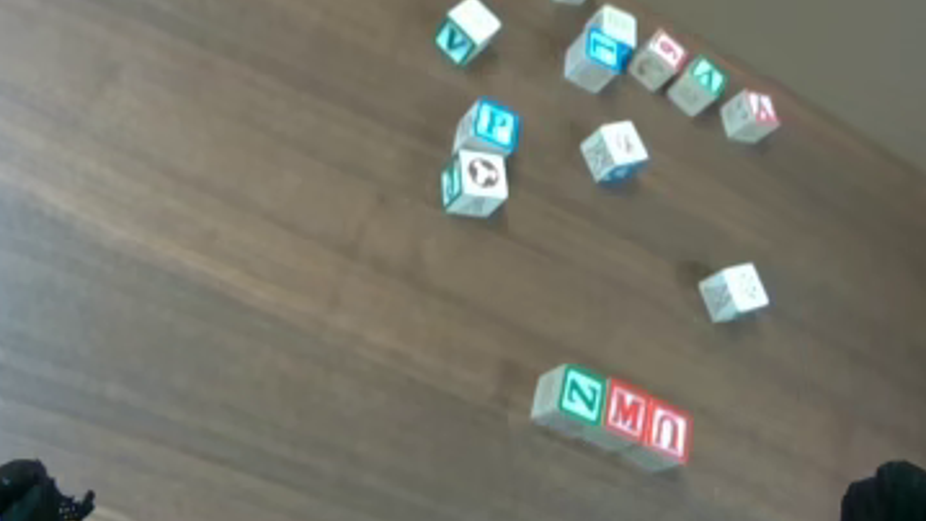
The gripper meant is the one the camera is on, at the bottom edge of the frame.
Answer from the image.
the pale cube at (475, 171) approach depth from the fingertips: 39.7 centimetres.
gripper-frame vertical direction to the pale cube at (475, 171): Down.
